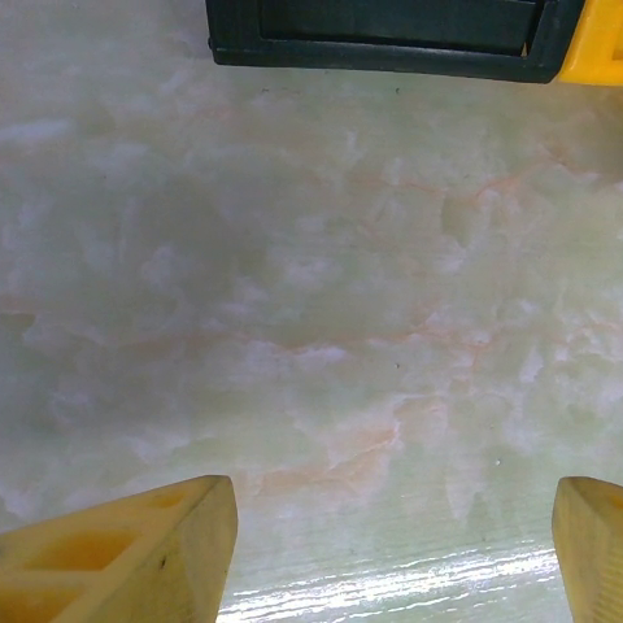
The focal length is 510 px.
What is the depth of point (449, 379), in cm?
19.5
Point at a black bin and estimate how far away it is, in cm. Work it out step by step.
Pixel: (362, 52)
Endpoints: (208, 41), (569, 41)
Size in the image = 569 - 208 = 361 px
Real size ≈ 11.9 cm
Distance = focal length * real size / size in the image = 510 * 11.9 / 361 = 16.8 cm
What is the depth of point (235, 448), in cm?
17.5
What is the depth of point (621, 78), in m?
0.189
